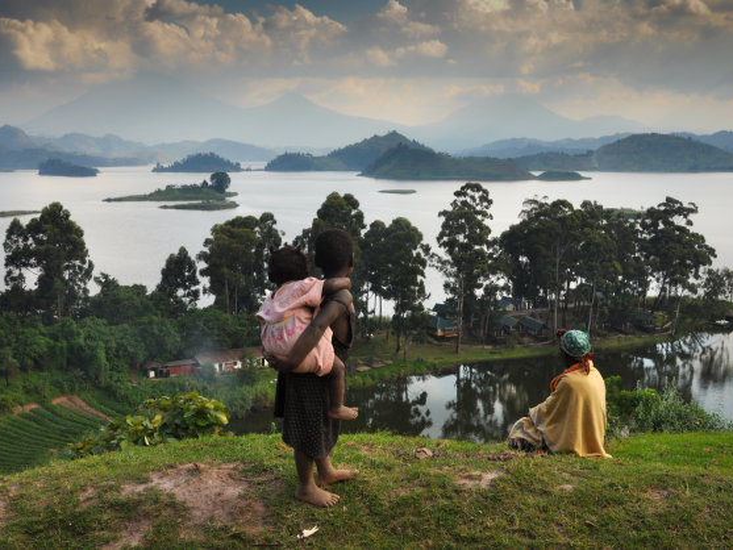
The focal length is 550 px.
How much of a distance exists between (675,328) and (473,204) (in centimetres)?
1422

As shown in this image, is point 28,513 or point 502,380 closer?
point 28,513

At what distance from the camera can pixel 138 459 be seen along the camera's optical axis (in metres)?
4.78

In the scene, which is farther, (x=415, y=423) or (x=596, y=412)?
(x=415, y=423)

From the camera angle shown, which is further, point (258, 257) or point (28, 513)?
point (258, 257)

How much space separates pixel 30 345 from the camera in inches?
836

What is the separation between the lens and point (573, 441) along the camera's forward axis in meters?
4.62

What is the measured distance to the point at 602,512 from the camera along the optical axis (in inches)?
137

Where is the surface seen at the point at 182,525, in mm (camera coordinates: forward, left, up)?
(3555, 1175, -1601)

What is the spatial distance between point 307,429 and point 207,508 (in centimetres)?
92

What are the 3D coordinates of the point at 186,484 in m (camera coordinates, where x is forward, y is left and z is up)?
(4.03, 1.30, -1.52)

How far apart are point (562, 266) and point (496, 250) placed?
3.86 meters

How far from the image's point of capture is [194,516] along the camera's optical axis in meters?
3.65

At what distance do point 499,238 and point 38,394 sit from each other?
903 inches

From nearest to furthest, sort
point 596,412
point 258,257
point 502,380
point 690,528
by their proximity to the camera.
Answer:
point 690,528
point 596,412
point 502,380
point 258,257

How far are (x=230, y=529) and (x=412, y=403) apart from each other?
18533 mm

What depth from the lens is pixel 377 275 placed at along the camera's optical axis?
1064 inches

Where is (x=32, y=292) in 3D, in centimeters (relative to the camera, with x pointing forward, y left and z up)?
(2701, 1608, -86)

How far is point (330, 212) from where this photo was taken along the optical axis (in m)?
25.3

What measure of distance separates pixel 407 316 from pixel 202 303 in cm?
1682

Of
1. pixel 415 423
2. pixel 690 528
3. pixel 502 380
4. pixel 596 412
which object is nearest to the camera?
pixel 690 528

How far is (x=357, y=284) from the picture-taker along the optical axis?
91.8ft

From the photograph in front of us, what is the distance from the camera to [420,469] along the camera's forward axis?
4.16 metres
